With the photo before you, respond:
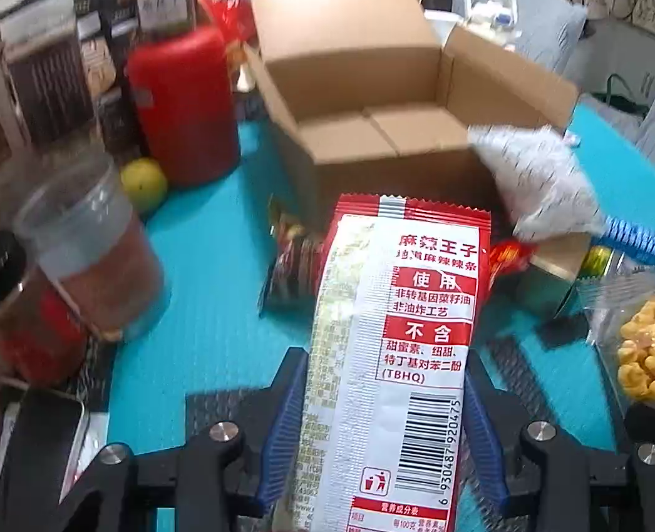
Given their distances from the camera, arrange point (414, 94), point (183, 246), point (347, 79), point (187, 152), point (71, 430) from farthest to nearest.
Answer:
1. point (414, 94)
2. point (347, 79)
3. point (187, 152)
4. point (183, 246)
5. point (71, 430)

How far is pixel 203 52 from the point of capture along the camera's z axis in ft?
0.972

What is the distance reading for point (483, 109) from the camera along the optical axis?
0.392 meters

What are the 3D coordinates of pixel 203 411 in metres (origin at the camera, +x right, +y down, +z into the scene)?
(-0.078, 0.088, 0.215)

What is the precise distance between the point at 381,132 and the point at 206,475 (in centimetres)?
41.8

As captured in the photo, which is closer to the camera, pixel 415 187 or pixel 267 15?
pixel 415 187

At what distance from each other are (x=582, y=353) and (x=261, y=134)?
416 millimetres

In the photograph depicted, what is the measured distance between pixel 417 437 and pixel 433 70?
0.479 metres

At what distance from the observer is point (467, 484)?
0.172m

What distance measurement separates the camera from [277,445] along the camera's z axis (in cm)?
8.1

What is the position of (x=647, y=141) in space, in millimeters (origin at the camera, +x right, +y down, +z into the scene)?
(641, -255, 549)

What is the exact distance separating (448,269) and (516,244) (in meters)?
0.153

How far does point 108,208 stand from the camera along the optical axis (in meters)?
0.207

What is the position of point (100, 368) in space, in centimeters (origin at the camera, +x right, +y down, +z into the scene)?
(-17.0, 7.5, 24.2)

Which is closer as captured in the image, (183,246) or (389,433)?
(389,433)

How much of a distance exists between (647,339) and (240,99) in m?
0.488

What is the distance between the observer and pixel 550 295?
228mm

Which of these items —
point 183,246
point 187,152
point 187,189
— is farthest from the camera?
point 187,189

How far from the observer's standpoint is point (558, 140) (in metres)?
0.239

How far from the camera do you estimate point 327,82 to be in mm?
426

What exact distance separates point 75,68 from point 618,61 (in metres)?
2.572

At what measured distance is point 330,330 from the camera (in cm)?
11.6
